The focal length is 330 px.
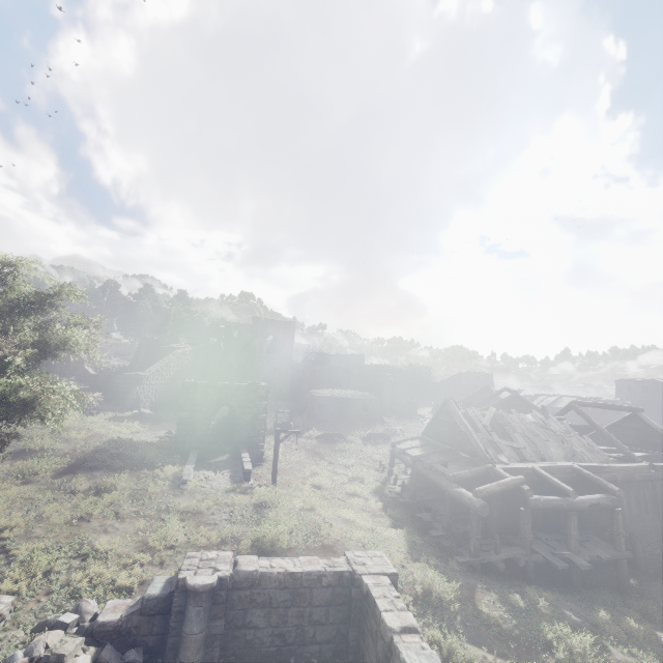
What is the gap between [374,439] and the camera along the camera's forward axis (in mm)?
33781

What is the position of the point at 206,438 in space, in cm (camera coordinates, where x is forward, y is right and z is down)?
(2294, -864, 742)

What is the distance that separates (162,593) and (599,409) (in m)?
54.0

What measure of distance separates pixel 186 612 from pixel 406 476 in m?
20.4

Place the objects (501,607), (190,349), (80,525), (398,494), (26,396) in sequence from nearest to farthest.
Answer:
1. (26,396)
2. (501,607)
3. (80,525)
4. (398,494)
5. (190,349)

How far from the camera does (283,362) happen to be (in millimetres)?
45625

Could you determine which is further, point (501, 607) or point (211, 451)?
point (211, 451)

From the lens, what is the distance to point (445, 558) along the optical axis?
14.7m

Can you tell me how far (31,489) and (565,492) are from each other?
79.3ft

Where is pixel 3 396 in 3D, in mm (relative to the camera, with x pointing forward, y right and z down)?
(10227, -10115, 1997)

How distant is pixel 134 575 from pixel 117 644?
9.79ft

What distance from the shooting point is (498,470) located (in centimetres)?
1677

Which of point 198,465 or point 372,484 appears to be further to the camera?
point 372,484

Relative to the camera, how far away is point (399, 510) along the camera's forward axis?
19.6 metres

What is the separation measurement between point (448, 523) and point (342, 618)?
9.24 meters

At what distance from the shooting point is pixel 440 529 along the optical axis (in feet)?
55.4

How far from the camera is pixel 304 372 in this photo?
46.7 meters

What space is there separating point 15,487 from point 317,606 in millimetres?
14563

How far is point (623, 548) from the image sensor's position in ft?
48.8

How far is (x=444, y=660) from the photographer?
9.53 metres

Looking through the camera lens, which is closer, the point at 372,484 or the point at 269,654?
the point at 269,654

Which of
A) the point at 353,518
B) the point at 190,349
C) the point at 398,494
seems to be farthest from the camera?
the point at 190,349

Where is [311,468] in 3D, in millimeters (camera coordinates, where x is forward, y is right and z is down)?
(24391, -1486, 10099)
